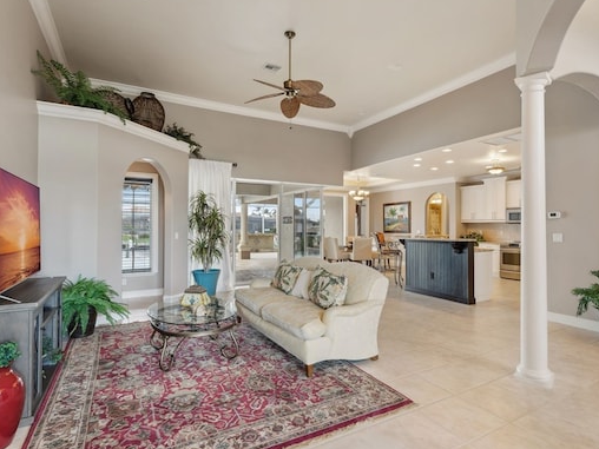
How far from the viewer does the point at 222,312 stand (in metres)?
3.47

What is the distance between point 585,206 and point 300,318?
3986mm

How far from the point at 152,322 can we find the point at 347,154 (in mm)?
6140

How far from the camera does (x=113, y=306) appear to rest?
4.17m

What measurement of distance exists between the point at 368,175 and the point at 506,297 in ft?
14.5

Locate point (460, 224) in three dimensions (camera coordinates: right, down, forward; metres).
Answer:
(4.85, 0.01, 9.94)

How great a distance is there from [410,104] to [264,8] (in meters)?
3.59

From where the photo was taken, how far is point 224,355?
11.3 ft

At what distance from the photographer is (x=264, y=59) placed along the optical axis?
16.4 feet

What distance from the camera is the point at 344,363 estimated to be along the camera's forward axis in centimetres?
320

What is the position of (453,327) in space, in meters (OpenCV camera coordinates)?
(2.04, 1.36, 4.35)

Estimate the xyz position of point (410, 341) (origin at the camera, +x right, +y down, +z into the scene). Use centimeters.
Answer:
(130, 136, 383)

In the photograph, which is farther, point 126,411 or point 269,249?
point 269,249

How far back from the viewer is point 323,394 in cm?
260

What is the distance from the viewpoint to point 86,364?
3294 millimetres

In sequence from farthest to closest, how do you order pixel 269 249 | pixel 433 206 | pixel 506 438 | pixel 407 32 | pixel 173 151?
pixel 433 206
pixel 269 249
pixel 173 151
pixel 407 32
pixel 506 438

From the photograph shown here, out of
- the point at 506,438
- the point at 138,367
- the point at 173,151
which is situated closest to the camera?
the point at 506,438

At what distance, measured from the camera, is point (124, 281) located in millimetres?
6316

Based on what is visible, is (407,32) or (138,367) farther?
(407,32)

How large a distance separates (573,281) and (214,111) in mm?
6646

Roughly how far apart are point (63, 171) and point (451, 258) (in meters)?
5.92

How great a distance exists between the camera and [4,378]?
2048 mm

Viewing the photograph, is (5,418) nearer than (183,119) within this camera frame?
Yes
